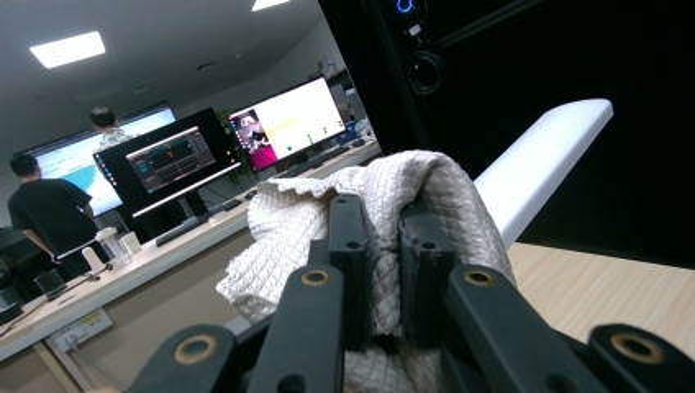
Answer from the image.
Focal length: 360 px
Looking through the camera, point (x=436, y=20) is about 1.31 metres away.
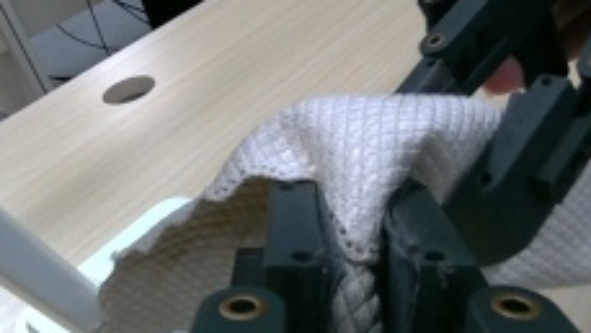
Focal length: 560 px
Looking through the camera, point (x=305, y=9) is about 0.58 metres away.
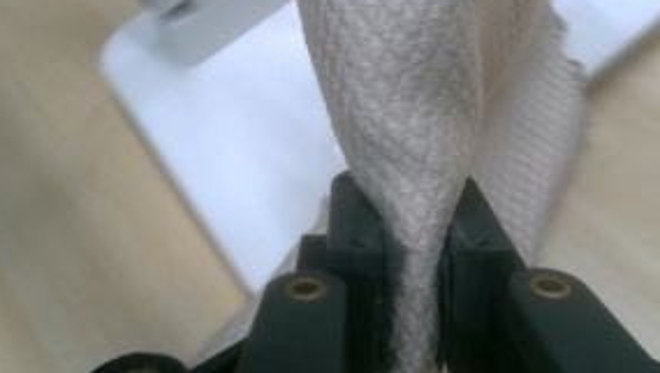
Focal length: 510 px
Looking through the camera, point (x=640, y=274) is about 0.12 metres away.
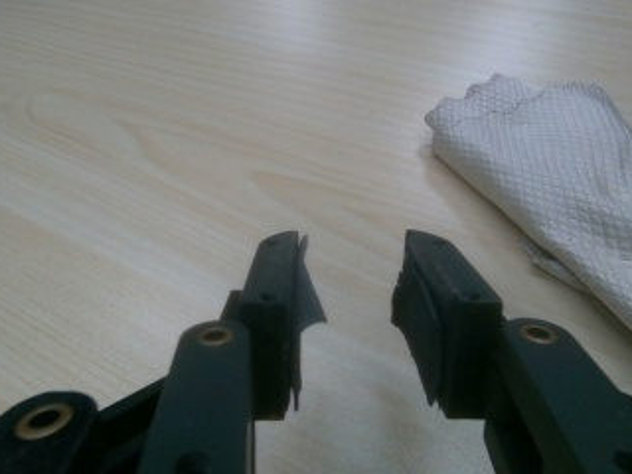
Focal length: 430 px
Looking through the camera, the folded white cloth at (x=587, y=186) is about 0.15 metres away.
